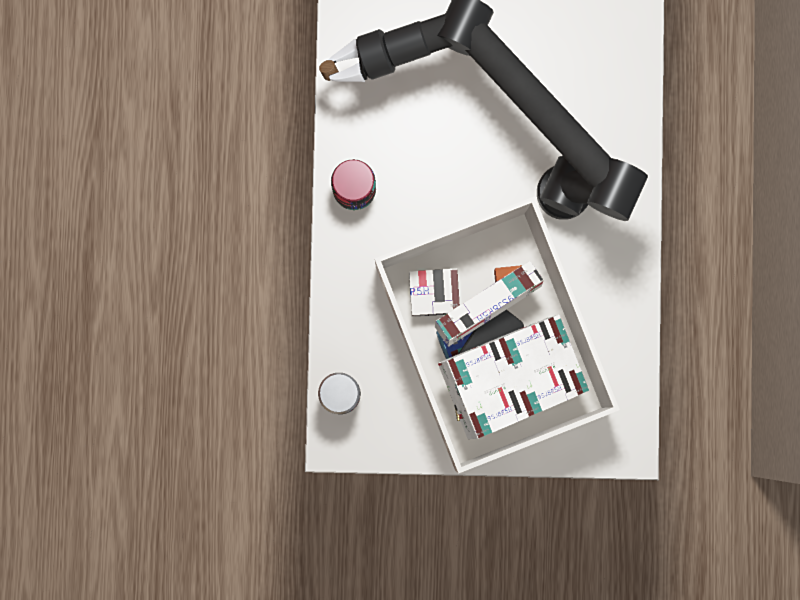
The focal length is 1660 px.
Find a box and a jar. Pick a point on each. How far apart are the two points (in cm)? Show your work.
Box: at (433, 292), depth ≈ 300.8 cm
Jar: at (353, 184), depth ≈ 295.5 cm
Offset across the image ≈ 24.0 cm
Depth offset = 300.8 - 295.5 = 5.3 cm
Distance = sqrt(offset across the image^2 + depth offset^2) = sqrt(24.0^2 + 5.3^2) = 24.6 cm
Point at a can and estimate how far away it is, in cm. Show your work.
Location: (339, 393)
Opposite edges: (318, 393), (360, 393)
Apparent span = 360 - 318 = 42 px
Physical span ≈ 7.4 cm
Distance from the camera = focal length * physical span / apparent span = 1660 * 7.4 / 42 = 292.5 cm
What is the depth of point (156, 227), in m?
3.797
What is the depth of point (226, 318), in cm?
378.3
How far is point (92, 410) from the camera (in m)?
3.766
